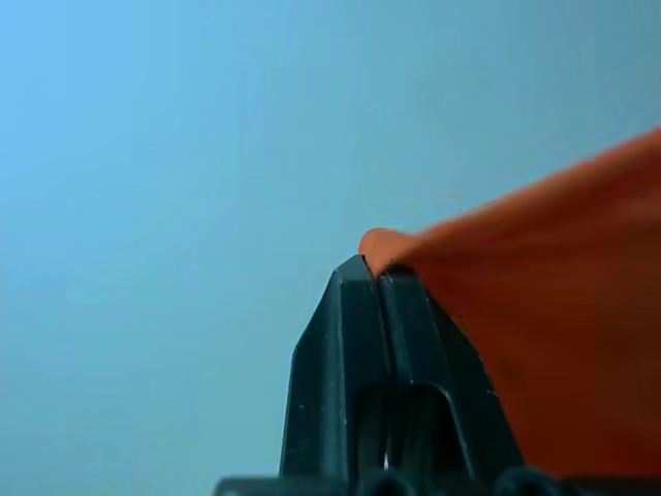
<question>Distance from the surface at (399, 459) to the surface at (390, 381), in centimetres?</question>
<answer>1.6 cm</answer>
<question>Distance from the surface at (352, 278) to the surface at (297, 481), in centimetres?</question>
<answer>3.7 cm</answer>
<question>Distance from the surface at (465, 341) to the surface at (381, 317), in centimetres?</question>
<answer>1.5 cm</answer>
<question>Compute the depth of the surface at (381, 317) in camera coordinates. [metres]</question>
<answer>0.072 m</answer>
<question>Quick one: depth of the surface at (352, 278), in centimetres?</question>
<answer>8.0 cm</answer>
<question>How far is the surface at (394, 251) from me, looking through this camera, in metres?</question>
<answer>0.084 m</answer>
